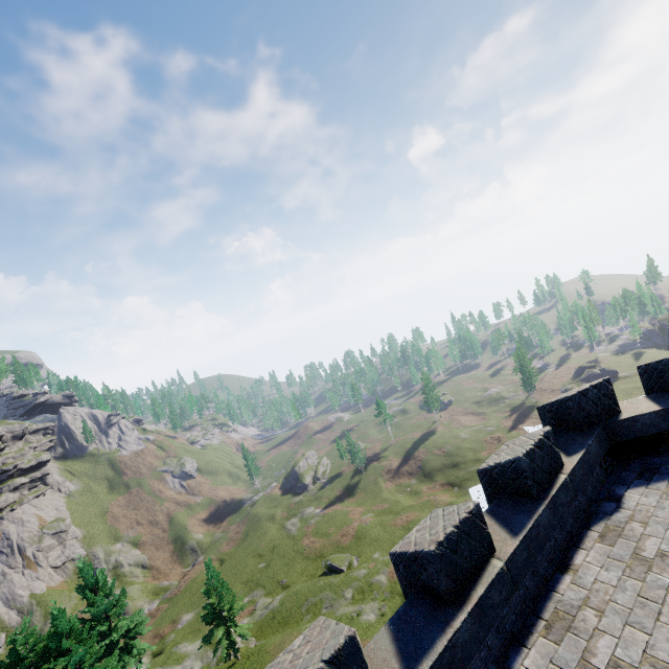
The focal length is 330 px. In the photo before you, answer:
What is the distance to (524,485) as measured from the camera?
6.68 meters

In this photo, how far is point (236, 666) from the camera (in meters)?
32.6

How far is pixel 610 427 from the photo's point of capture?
27.2 feet

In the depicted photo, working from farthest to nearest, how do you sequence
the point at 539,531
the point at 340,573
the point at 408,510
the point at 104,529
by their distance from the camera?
the point at 104,529, the point at 408,510, the point at 340,573, the point at 539,531

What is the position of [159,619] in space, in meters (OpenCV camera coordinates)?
(-26.58, 43.24, 50.78)

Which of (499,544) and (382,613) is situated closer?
(499,544)

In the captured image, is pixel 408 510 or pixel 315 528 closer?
pixel 408 510

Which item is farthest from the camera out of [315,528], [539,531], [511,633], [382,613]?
[315,528]

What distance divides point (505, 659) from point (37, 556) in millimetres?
84476

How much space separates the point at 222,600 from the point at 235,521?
46.4 metres

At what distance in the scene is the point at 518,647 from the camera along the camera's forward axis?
515cm

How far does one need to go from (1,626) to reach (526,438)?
267 ft

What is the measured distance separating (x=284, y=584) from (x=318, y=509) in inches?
751

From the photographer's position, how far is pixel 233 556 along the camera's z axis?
201ft

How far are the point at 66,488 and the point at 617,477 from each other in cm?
9791

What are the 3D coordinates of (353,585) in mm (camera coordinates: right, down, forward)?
(2338, 30391, 40438)

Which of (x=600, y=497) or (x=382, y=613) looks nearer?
(x=600, y=497)

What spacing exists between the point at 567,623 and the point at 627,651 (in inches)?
29.9

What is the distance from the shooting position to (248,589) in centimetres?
5078

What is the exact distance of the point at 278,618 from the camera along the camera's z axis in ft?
132

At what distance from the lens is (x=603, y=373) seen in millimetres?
77812

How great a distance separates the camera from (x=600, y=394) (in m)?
8.43

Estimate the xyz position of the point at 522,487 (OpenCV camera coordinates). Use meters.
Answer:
(3.78, 3.08, 6.73)
